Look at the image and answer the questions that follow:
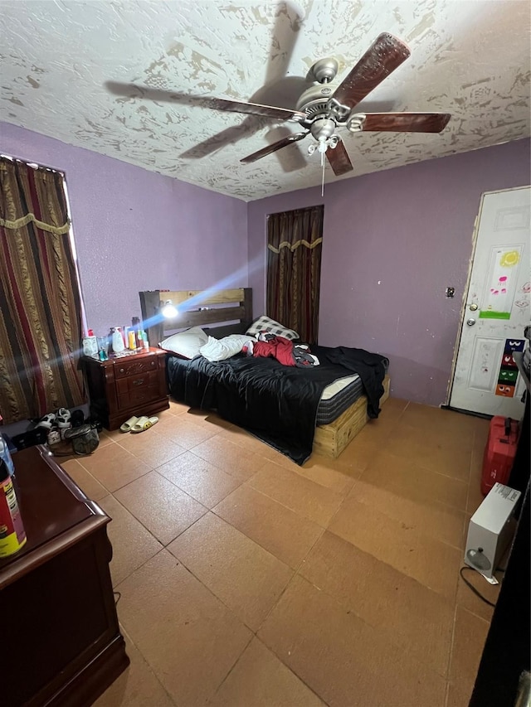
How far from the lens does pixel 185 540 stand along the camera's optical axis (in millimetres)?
1548

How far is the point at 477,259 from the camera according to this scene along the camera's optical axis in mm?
2717

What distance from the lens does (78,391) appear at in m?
2.70

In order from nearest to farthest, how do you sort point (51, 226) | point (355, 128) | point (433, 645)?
1. point (433, 645)
2. point (355, 128)
3. point (51, 226)

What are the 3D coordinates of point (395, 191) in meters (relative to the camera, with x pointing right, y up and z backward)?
(1.39, 1.73, -3.02)

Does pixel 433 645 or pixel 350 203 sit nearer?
pixel 433 645

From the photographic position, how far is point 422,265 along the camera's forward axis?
2984 mm

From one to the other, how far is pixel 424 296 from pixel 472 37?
1997 mm

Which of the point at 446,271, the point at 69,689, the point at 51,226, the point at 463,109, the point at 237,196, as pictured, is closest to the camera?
the point at 69,689

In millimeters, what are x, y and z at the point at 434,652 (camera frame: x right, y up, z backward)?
(649, -1152, -1088)

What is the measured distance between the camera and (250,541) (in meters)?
1.54

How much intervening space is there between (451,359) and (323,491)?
2.07m

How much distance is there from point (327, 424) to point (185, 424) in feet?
4.61

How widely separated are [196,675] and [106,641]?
0.35 metres

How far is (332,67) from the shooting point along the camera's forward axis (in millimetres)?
1506

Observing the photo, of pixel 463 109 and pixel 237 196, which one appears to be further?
pixel 237 196

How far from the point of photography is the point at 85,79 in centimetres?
168

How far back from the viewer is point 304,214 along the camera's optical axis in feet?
12.1

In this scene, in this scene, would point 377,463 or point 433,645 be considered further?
point 377,463

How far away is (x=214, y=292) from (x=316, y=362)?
1878 millimetres

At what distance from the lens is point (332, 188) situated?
341cm

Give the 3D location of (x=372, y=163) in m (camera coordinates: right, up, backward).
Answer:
(1.09, 1.92, -2.86)

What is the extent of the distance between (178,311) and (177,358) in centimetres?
66
